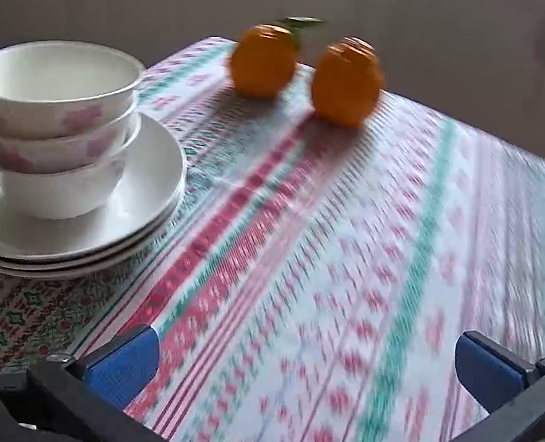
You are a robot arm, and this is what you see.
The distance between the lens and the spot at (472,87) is 1.007 m.
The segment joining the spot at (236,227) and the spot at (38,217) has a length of 0.144 m.
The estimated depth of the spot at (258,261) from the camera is 0.319 m.
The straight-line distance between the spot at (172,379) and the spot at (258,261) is 0.108 m.
